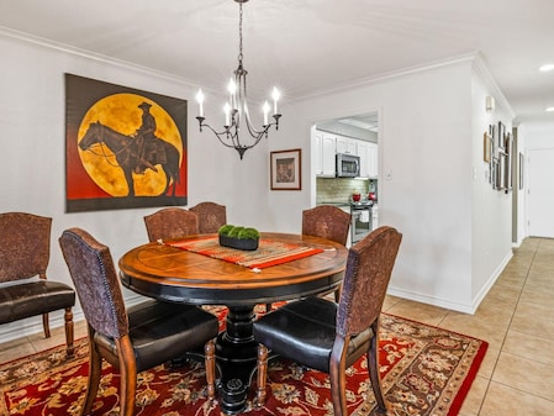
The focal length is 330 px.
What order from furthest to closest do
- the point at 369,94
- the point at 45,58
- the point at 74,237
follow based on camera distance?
the point at 369,94, the point at 45,58, the point at 74,237

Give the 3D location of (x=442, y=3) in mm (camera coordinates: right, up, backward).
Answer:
(1106, 1376, -2177)

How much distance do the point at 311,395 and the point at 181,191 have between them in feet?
8.48

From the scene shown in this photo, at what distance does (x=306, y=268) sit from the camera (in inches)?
68.5

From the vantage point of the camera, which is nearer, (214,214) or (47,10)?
(47,10)

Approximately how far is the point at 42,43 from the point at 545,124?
27.4 feet

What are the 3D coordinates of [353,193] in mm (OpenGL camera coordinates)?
(1565, 321, -6848)

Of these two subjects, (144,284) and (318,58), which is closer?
(144,284)

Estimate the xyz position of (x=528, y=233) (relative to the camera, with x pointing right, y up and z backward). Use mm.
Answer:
(5696, -566, -7646)

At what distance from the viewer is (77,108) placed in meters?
2.93

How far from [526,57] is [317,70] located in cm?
198

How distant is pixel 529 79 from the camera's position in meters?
3.82

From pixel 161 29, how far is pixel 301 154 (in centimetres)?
246

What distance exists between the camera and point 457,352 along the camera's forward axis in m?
2.46

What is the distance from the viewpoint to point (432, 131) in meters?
3.34

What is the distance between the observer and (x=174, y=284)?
1.54 m

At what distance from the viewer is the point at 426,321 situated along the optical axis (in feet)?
9.93

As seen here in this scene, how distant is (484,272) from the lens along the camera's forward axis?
3.74 meters

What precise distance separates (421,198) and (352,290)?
239 cm

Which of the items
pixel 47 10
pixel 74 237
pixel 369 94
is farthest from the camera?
pixel 369 94

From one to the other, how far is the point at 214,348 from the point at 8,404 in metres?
1.19

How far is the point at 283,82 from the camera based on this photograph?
12.7 feet

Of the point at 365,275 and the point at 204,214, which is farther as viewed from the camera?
the point at 204,214
